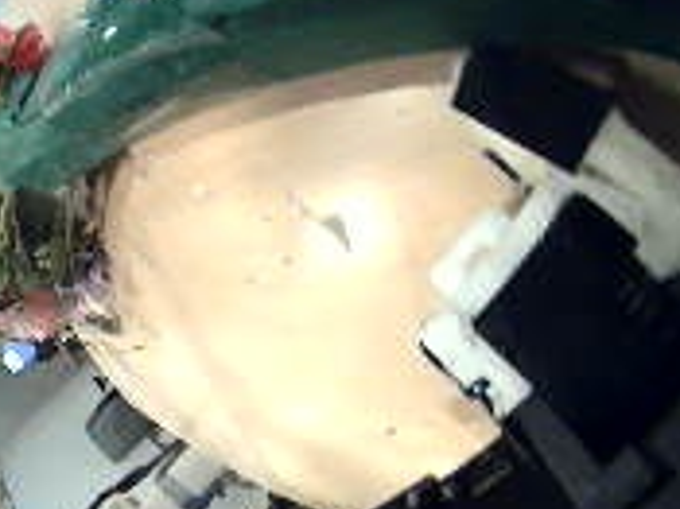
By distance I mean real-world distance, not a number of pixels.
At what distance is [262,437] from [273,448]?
16 millimetres

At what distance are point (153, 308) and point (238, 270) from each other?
4.75 inches

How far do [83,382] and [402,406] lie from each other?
10.271ft

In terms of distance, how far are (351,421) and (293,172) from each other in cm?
12.0

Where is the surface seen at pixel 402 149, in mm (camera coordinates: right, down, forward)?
(15, -25, 68)

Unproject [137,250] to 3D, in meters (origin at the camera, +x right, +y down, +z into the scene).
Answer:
(-0.123, -0.004, 0.157)

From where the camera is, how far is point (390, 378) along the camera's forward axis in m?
0.106

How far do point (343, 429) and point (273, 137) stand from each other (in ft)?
0.465

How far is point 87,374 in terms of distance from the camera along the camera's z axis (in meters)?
1.975

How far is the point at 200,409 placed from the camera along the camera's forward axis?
0.260 meters

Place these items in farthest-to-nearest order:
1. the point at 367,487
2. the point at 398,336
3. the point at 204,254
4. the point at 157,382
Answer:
1. the point at 157,382
2. the point at 367,487
3. the point at 204,254
4. the point at 398,336

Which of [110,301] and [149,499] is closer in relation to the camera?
[110,301]

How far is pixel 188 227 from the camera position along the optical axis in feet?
0.394

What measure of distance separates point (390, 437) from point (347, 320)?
0.236ft

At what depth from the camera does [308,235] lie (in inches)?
3.62

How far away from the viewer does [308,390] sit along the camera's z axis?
13.7 cm

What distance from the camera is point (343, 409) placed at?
131mm

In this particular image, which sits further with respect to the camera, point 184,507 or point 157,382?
point 184,507

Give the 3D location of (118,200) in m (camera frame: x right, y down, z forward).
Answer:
(-0.126, -0.033, 0.141)

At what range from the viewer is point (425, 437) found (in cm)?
11.4

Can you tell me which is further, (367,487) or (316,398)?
(367,487)

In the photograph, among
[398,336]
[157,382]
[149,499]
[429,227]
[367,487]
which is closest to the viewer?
[429,227]

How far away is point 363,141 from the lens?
71 mm
